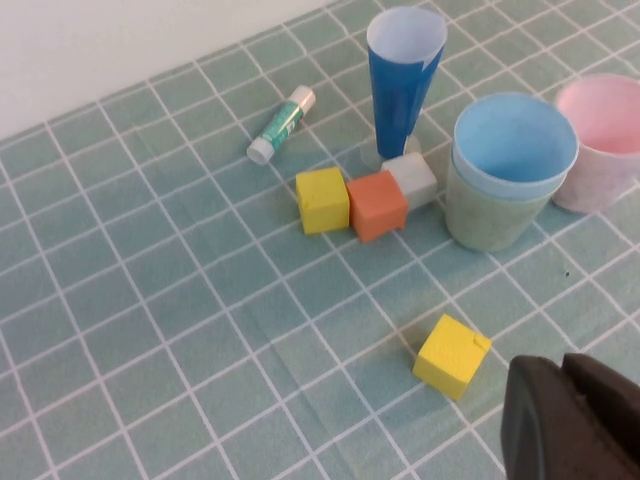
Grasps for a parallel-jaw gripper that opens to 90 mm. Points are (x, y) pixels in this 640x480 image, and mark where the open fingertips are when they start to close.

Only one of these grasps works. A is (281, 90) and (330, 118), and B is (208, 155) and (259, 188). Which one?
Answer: A

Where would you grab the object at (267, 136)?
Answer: [[264, 121], [304, 138]]

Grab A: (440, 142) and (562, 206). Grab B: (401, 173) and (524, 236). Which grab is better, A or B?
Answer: A

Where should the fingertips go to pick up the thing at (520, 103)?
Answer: [[440, 142], [574, 184]]

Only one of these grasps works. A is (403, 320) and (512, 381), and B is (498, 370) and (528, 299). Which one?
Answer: A

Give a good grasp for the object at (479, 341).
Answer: [[410, 341], [487, 387]]

